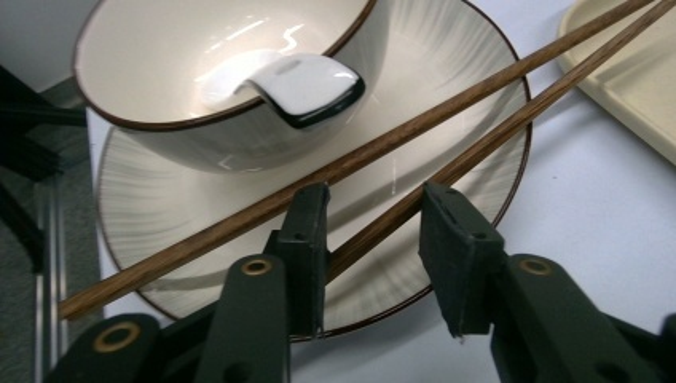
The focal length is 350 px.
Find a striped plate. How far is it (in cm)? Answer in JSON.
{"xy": [158, 216], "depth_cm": 15.7}
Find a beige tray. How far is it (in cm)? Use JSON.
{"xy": [628, 88], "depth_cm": 14.6}
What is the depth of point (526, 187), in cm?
13.9
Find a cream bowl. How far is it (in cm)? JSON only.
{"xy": [152, 72], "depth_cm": 14.5}
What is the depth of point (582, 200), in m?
0.132
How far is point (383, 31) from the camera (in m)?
0.114
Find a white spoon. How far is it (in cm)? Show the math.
Position in the image: (308, 85)
Edges: (271, 105), (348, 67)
Span in pixels = sqrt((348 - 271)^2 + (105 - 67)^2) = 86 px
Real span: about 1.7 cm
Distance from the camera = focal length * real span / span in pixels = 350 * 1.7 / 86 = 6.9 cm
